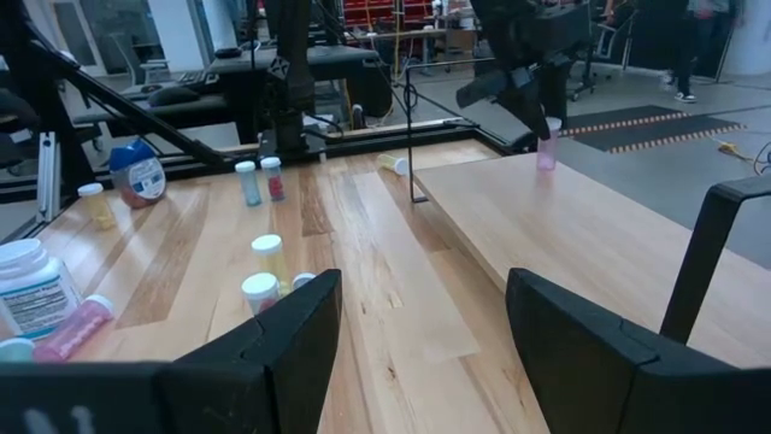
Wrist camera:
What's the distance between the gripper's fingertips and the pink bottle at (x=92, y=314)?
Answer: About 38.3 centimetres.
How far are the pincers' tips from the white cap at (x=266, y=245)?
Answer: Looks like 26.9 centimetres.
